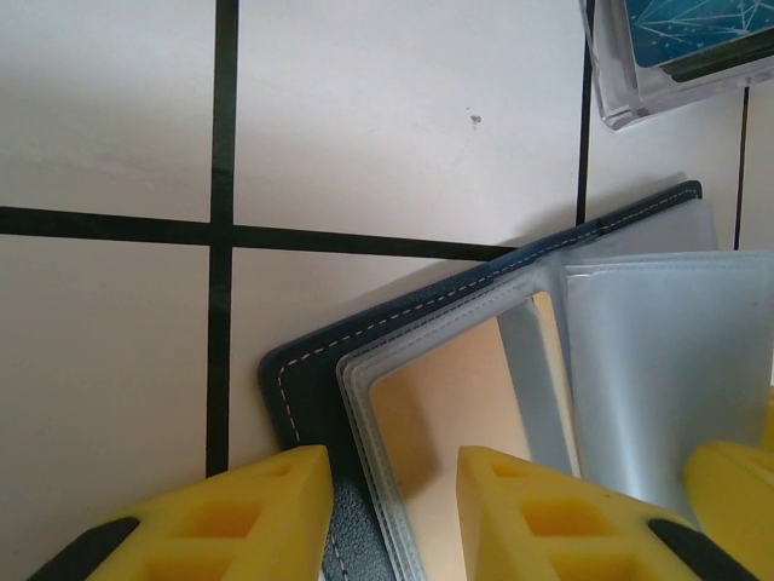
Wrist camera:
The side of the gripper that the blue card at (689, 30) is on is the right.
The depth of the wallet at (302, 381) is 3.5 inches.
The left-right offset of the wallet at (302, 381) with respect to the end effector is 0.7 inches to the left.
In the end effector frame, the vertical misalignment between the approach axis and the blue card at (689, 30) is 3.1 inches up.
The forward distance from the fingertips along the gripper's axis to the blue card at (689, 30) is 2.9 inches.
